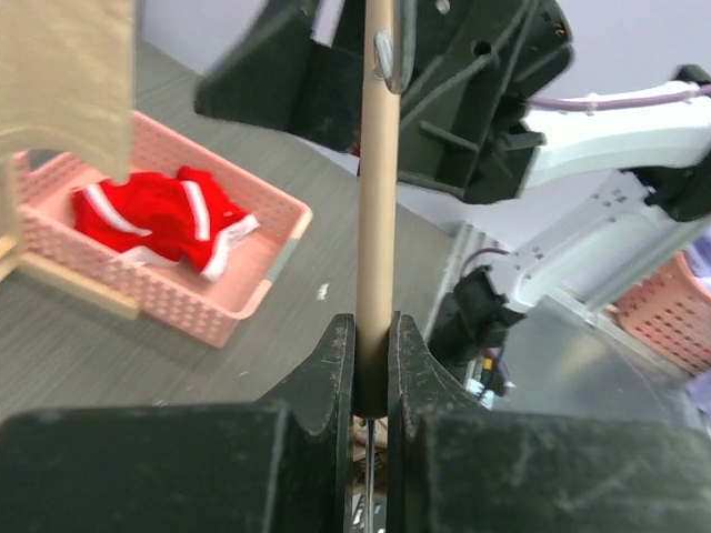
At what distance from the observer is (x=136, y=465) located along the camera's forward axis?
33 millimetres

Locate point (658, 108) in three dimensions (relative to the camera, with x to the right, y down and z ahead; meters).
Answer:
(0.254, -0.133, 0.390)

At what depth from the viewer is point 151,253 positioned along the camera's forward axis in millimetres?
568

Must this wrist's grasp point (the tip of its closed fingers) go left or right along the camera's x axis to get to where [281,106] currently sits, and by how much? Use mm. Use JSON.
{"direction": "left", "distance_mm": 40}

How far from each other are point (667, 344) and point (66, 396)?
3.127ft

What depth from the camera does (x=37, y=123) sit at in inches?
12.63

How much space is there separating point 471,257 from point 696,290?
37.5 cm

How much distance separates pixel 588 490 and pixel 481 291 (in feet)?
1.887

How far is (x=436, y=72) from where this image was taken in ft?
0.634

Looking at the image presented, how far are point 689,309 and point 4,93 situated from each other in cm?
95.5

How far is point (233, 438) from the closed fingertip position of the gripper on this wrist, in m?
0.116

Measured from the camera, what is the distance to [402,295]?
729 mm

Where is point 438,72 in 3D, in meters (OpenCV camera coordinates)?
(0.034, -0.079, 0.194)

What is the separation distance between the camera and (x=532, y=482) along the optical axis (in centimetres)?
3.1

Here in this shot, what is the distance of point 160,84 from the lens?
0.809 m

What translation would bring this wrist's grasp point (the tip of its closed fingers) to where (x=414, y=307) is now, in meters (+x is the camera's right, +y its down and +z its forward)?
(0.087, 0.043, 0.575)

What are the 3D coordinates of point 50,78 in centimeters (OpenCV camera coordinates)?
(-18.4, -11.4, 29.6)

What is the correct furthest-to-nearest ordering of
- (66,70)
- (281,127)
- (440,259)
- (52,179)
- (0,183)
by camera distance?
(440,259) > (52,179) > (0,183) > (66,70) > (281,127)

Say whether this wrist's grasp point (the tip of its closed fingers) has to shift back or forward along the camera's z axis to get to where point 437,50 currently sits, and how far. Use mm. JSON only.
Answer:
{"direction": "forward", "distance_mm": 81}

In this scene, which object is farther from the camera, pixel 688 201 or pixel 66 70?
pixel 688 201

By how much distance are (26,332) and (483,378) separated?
558 mm

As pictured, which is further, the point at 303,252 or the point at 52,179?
the point at 303,252

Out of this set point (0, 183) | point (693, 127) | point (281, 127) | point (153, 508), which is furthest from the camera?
point (0, 183)

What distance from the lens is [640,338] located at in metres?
0.894

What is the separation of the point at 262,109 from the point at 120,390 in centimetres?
37.1

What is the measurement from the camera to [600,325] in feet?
2.896
